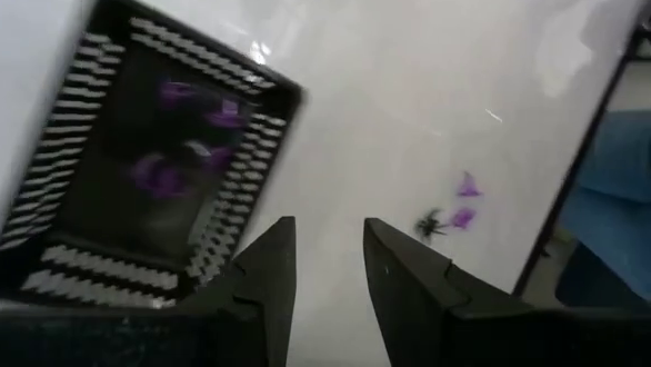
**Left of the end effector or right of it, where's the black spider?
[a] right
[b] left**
[a]

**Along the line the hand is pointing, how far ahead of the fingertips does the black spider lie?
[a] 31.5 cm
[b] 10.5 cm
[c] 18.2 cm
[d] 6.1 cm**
[c]

